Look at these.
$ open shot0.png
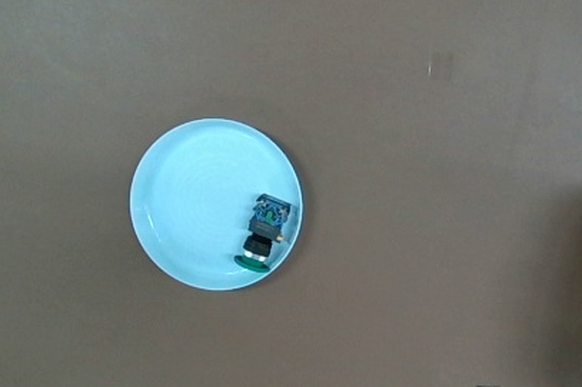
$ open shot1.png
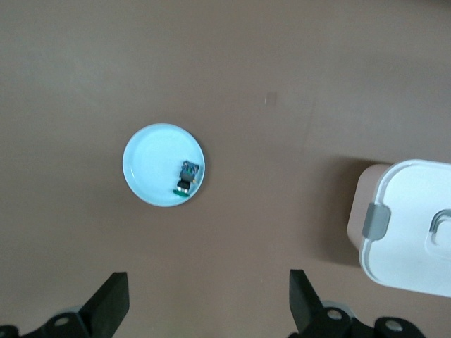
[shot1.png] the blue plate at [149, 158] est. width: 19 cm.
